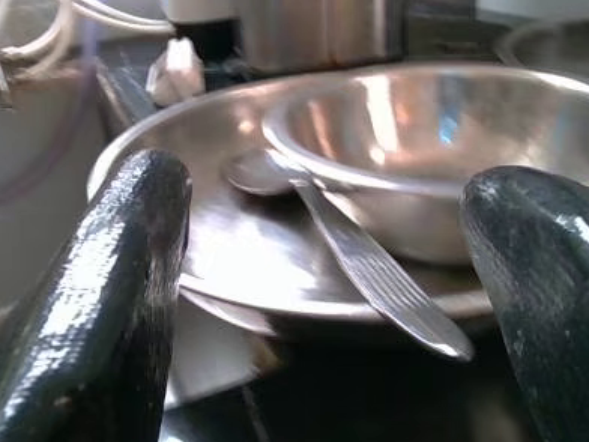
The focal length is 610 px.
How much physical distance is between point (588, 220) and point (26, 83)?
40.6 cm

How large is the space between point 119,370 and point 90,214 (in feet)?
0.08

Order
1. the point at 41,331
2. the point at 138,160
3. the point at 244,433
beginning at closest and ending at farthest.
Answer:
1. the point at 41,331
2. the point at 138,160
3. the point at 244,433

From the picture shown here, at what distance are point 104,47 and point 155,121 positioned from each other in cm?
29.6

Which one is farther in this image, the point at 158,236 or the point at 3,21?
the point at 3,21

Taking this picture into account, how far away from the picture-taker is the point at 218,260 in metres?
0.21

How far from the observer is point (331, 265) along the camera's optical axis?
0.677 feet

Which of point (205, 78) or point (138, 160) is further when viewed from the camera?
point (205, 78)

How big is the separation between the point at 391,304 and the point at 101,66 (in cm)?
40.6

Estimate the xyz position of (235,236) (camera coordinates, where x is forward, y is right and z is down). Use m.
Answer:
(0.224, -0.023, 0.006)

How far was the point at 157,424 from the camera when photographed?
74 mm

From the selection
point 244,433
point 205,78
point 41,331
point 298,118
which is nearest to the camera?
point 41,331

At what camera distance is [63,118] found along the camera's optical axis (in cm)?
51.9

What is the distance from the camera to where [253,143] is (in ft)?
0.89

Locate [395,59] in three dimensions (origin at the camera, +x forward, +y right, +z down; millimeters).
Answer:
(409, 69, -110)

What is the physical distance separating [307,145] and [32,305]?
0.17m

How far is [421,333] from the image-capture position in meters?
0.14

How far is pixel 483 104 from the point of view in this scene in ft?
0.80

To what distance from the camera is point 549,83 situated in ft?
0.76

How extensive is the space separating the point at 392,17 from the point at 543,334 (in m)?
0.35

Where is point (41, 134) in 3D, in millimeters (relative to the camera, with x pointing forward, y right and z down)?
(518, -228, -77)

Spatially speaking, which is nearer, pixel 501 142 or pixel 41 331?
pixel 41 331

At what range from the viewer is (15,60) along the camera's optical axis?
0.39 m
